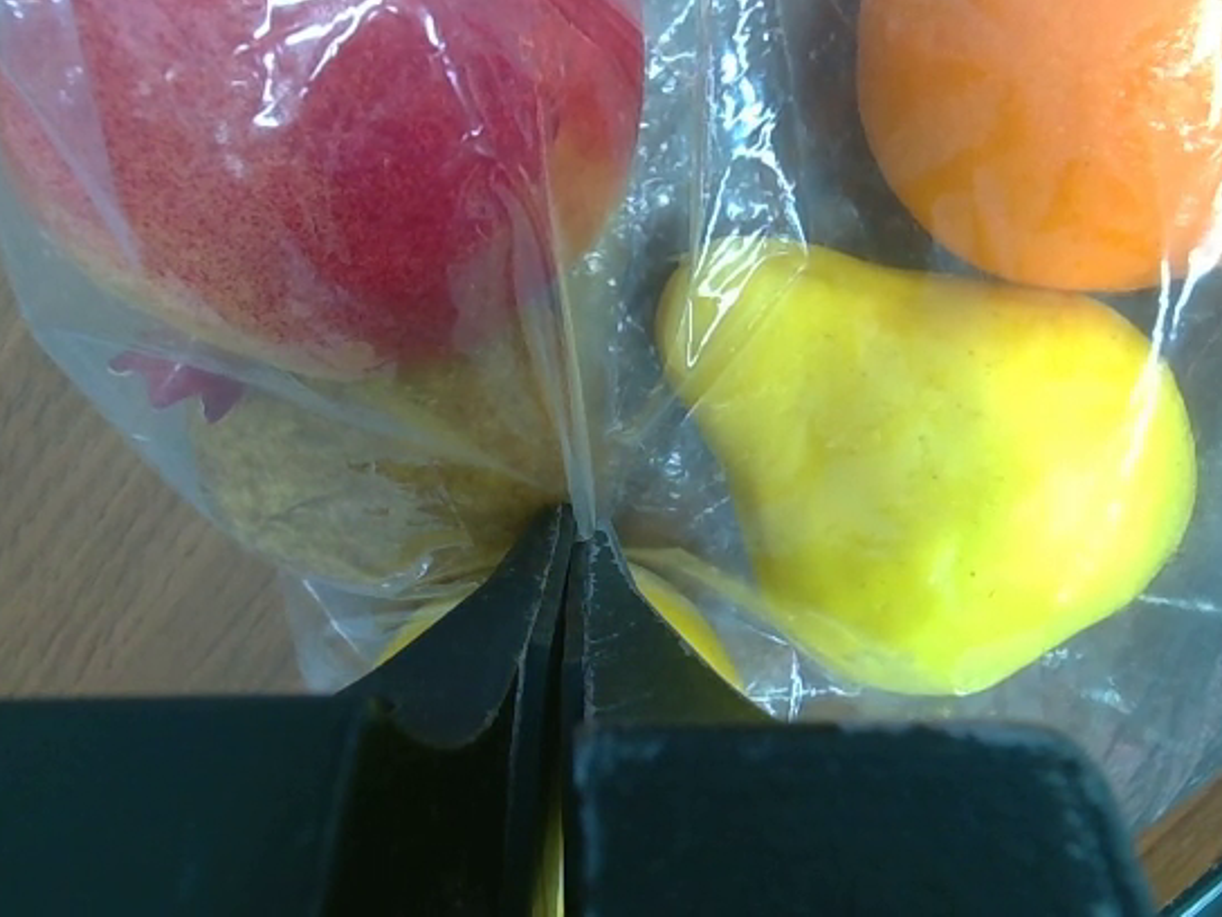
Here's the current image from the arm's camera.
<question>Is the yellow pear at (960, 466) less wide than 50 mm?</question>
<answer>no</answer>
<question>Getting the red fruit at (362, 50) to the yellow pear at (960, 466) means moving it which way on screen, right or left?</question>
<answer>right</answer>
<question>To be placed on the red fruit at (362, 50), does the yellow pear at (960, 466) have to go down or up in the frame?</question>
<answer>up</answer>
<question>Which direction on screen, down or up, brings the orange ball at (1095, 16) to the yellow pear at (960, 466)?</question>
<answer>down</answer>
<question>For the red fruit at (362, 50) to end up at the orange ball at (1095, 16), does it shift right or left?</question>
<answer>right</answer>
